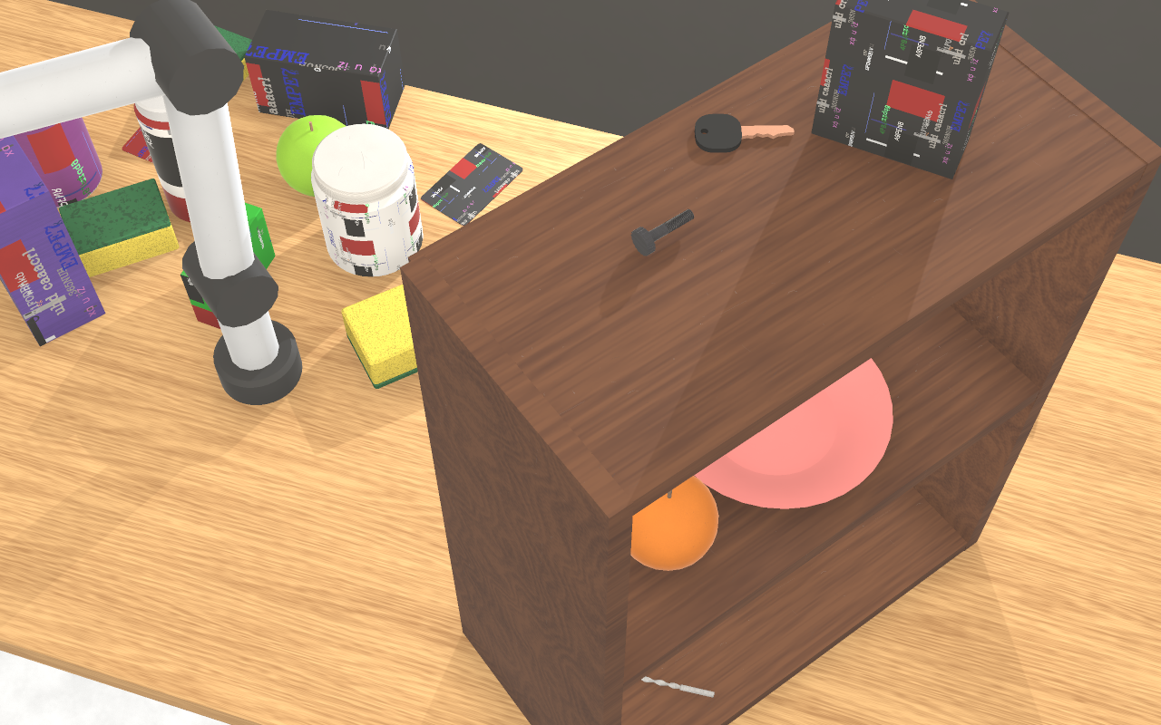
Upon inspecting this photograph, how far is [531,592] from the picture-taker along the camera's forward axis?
866 millimetres

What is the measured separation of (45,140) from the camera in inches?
50.41

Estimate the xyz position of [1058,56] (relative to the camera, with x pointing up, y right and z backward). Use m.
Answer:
(0.319, 0.498, -1.551)

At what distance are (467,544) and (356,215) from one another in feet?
1.274

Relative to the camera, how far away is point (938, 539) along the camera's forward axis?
115.1cm

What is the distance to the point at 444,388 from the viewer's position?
31.23 inches

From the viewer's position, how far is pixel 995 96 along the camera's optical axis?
808 mm

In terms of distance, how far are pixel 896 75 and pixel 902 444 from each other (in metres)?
0.288

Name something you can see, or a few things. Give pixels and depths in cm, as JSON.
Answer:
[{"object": "card", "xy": [472, 184], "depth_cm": 136.8}]

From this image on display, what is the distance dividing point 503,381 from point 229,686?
1.671ft

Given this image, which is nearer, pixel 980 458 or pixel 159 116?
pixel 980 458

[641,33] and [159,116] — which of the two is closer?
[159,116]

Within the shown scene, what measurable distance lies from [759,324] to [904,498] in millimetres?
493

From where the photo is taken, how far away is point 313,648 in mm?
1118

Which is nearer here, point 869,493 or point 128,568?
point 869,493

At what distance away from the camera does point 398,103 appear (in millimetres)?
1425

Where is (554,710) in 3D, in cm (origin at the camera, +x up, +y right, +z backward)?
(-23.1, -1.7, -98.7)

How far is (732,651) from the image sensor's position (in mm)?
1101
